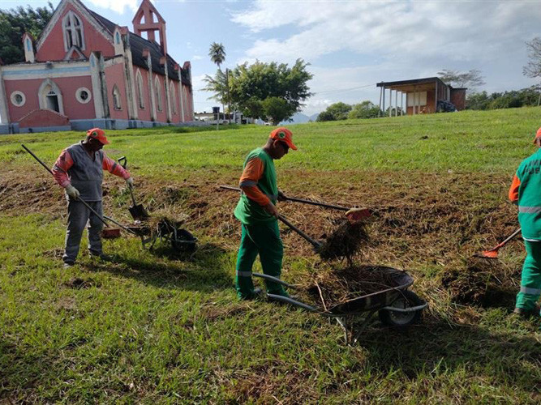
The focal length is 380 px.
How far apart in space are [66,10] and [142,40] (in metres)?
9.93

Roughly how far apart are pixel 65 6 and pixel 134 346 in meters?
37.4

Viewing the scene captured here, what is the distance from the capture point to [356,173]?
754 cm

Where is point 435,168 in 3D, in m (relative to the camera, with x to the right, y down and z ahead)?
(3.22, -0.68, 7.46)

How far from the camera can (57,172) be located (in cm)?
492

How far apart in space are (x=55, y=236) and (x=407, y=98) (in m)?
34.6

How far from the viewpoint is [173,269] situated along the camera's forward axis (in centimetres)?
507

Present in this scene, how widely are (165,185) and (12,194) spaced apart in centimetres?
397

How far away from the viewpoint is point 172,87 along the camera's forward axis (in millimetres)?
42963

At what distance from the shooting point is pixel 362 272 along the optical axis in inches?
142

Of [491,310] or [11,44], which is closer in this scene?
[491,310]

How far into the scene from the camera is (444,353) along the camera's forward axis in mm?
3207

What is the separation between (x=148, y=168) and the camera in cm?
981

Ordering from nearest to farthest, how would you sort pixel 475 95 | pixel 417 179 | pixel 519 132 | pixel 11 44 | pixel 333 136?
pixel 417 179 < pixel 519 132 < pixel 333 136 < pixel 11 44 < pixel 475 95

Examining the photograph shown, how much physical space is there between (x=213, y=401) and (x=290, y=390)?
58 centimetres

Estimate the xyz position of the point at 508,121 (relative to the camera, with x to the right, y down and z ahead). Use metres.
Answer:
(9.20, -3.13, 14.79)

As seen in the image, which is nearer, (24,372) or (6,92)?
(24,372)

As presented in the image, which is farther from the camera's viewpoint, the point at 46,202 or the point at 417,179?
the point at 46,202

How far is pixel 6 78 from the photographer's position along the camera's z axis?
29.2 m

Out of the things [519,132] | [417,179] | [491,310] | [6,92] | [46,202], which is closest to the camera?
[491,310]

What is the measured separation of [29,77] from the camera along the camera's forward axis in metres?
28.9

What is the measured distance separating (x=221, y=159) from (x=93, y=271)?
5.89 metres

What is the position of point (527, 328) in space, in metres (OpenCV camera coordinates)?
(2.35, 1.15, 3.49)
